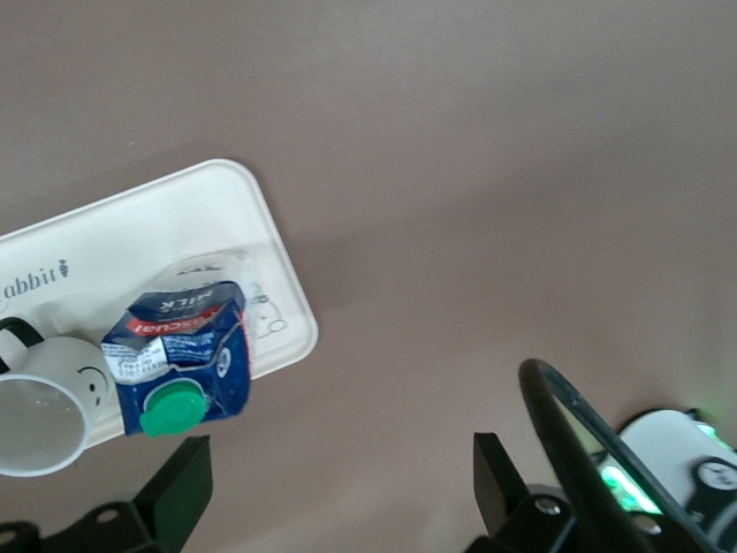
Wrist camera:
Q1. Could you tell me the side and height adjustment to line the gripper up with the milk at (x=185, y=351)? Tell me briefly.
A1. Shift it 95 mm left and 7 mm up.

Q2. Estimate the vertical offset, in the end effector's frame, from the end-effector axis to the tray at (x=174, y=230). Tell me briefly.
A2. You'd move 74 mm up.

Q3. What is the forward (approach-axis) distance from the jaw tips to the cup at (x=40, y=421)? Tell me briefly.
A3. Close to 228 mm.

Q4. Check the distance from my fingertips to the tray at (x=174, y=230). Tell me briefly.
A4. Estimated at 324 mm.

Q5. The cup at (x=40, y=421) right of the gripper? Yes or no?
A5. No.

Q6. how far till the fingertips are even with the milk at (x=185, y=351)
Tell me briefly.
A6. Approx. 93 mm.

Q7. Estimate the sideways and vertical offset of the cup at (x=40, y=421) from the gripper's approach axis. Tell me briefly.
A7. The gripper should go 286 mm left and 96 mm down.

